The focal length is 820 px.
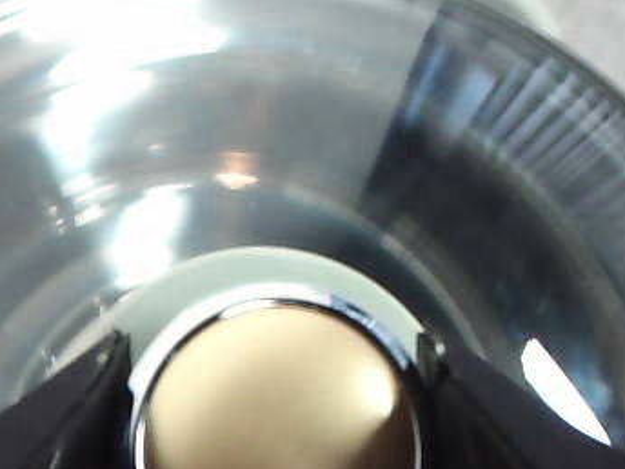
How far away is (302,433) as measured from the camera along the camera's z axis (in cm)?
11.1

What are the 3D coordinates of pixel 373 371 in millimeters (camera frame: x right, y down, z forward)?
(8, 19, 114)

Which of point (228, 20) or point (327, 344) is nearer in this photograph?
point (327, 344)

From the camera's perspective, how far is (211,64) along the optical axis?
0.704 ft

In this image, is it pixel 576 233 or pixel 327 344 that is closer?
pixel 327 344

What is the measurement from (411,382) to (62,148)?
13.1cm

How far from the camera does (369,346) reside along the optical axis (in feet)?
0.376

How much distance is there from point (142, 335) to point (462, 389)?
5.0cm

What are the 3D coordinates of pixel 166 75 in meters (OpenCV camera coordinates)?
(-0.038, -0.042, 0.213)

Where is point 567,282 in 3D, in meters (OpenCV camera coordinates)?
(0.067, 0.013, 0.223)

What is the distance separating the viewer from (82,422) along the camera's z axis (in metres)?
0.105

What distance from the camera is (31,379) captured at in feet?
0.740

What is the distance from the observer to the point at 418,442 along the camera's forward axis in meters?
0.112

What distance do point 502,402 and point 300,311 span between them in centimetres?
2.9

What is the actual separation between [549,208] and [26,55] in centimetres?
14.0

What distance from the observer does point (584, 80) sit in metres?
0.213

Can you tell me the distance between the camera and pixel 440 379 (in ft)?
0.385

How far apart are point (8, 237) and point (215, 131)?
62 mm

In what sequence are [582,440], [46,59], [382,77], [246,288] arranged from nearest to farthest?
[582,440]
[246,288]
[46,59]
[382,77]

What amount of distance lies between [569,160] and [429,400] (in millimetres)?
117

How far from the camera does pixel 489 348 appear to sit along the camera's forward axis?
0.774ft

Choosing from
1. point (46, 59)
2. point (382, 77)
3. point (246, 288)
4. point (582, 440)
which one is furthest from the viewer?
point (382, 77)
